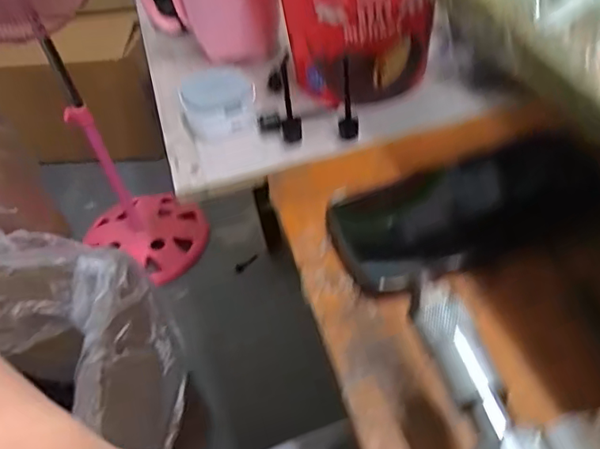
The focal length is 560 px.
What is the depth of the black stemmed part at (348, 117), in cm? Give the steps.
Edge pixels: (346, 56), (345, 141)
Actual size ~ 6.0 cm
Size in pixels = sqrt((346 - 345)**2 + (141 - 56)**2) = 85 px
Distance from the camera = focal length * actual size / size in pixels = 560 * 6.0 / 85 = 39.5 cm
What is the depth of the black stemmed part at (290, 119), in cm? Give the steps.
Edge pixels: (285, 55), (292, 145)
Actual size ~ 6.4 cm
Size in pixels = sqrt((292 - 285)**2 + (145 - 55)**2) = 90 px
Distance from the camera = focal length * actual size / size in pixels = 560 * 6.4 / 90 = 39.8 cm
